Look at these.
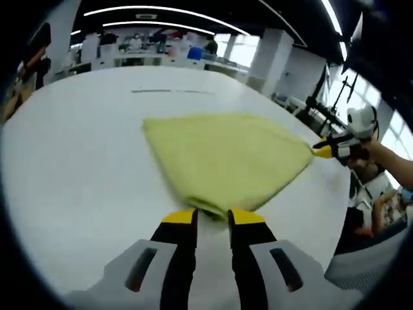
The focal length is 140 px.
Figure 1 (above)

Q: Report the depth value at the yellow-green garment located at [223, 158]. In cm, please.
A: 20.4 centimeters
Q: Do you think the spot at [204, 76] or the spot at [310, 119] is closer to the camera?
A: the spot at [204, 76]
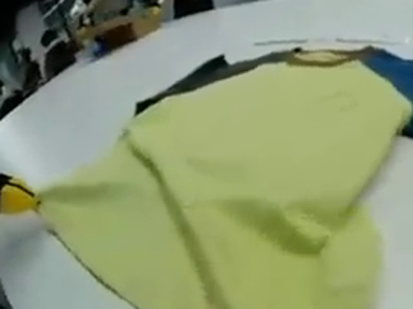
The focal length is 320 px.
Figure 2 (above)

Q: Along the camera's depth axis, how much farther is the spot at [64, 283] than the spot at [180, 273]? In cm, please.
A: 5.9 centimeters
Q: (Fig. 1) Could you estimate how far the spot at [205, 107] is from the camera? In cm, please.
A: 34.6 centimeters
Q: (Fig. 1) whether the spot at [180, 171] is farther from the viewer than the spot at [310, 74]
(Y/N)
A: N
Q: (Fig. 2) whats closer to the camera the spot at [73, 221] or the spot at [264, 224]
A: the spot at [264, 224]
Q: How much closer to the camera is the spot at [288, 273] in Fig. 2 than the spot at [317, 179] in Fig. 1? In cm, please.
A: 9.7 centimeters
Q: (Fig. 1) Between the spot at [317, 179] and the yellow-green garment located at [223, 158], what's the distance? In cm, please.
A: 23.7 centimeters
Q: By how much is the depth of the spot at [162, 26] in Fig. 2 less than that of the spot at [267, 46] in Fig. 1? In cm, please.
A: 166.1 centimeters
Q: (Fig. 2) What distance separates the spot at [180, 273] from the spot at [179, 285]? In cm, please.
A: 0.8 centimeters
